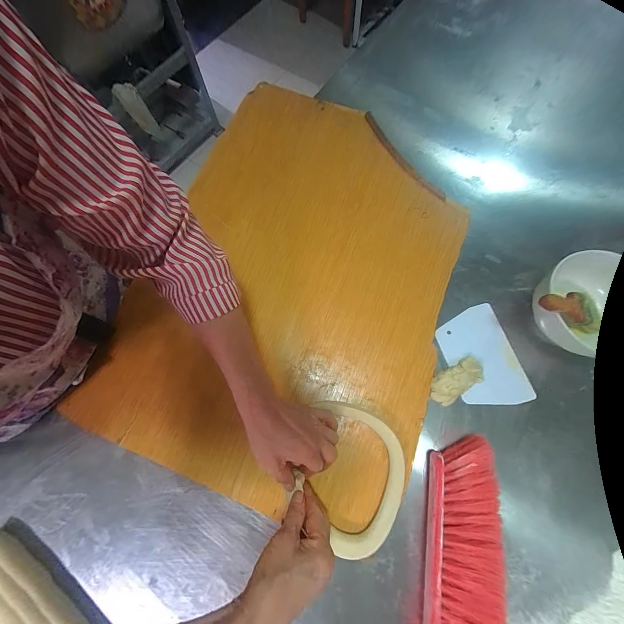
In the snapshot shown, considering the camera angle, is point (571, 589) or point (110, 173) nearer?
point (110, 173)

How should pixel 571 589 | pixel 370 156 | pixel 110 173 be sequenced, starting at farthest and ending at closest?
pixel 370 156 > pixel 571 589 > pixel 110 173

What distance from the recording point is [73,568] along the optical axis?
1.140ft

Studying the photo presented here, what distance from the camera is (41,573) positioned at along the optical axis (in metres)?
0.34

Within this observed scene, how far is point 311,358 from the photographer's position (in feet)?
1.38

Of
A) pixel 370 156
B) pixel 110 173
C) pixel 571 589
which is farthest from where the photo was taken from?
pixel 370 156

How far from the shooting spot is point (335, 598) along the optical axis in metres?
0.33

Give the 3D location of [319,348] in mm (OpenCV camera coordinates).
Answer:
(12, 57, 425)

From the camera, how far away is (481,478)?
0.33m

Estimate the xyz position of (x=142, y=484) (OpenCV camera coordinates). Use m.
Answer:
(-0.233, 0.239, 0.372)

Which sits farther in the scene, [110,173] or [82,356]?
[82,356]

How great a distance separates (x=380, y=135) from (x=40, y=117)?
545mm

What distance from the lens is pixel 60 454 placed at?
0.39m

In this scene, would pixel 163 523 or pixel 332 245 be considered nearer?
pixel 163 523

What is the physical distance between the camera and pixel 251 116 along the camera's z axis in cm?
59.3

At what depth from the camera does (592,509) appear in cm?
36.0

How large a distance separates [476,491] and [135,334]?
52.9 cm

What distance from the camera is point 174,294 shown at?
29.2 centimetres

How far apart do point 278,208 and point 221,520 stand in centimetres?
50.8

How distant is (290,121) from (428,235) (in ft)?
1.29

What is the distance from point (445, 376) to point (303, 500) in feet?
0.83

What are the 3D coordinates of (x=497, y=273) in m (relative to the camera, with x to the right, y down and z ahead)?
(0.319, -0.067, 0.462)

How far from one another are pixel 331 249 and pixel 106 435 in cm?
44.8
